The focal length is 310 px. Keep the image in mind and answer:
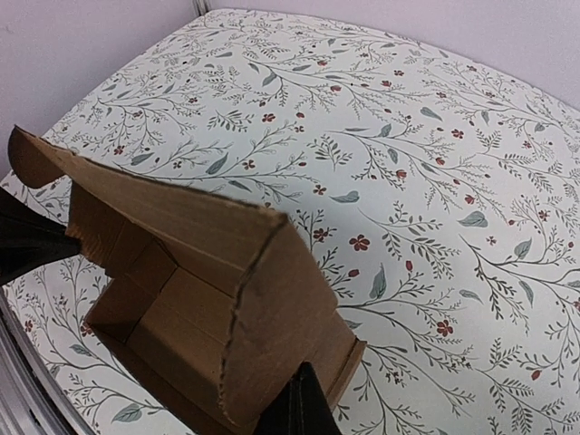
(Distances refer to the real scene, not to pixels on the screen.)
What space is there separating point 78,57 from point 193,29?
25.6cm

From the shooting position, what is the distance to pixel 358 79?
40.3cm

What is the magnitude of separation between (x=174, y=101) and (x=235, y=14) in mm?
341

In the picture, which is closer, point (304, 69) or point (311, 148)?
point (311, 148)

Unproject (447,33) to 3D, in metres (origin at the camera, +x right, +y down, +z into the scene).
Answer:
(0.274, -0.319, 0.431)

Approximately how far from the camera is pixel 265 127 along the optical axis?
35.9cm

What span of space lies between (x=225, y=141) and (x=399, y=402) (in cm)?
32.0

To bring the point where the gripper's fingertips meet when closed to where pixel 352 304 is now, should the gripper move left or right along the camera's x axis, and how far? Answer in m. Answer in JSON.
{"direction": "right", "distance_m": 0.048}

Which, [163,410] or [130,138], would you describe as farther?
[130,138]

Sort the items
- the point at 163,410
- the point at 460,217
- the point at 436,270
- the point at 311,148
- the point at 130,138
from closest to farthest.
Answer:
the point at 163,410 < the point at 436,270 < the point at 460,217 < the point at 311,148 < the point at 130,138

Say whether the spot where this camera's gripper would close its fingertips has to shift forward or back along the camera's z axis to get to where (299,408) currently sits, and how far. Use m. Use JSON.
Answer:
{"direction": "back", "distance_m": 0.026}

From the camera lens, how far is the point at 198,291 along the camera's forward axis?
244mm

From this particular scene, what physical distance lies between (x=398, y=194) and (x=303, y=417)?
0.26 metres

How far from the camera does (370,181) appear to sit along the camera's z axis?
0.30m

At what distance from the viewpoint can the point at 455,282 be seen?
0.24 metres

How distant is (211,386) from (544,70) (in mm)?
637

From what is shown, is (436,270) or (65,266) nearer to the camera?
(436,270)

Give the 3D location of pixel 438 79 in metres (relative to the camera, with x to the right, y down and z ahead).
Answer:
(0.220, -0.204, 0.398)

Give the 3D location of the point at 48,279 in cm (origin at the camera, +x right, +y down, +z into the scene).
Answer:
(-27.4, 7.2, 26.9)

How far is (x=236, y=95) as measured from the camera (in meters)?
0.40

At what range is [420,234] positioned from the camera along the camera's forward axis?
266 mm

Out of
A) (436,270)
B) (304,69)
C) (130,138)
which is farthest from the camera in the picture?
(304,69)

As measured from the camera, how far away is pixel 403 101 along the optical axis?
1.213 feet

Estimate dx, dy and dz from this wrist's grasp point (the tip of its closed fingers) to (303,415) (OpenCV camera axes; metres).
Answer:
(0.002, -0.005, -0.030)

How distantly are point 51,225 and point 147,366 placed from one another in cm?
13.5

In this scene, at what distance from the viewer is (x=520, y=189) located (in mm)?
282

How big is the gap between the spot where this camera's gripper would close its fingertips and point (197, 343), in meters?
0.16
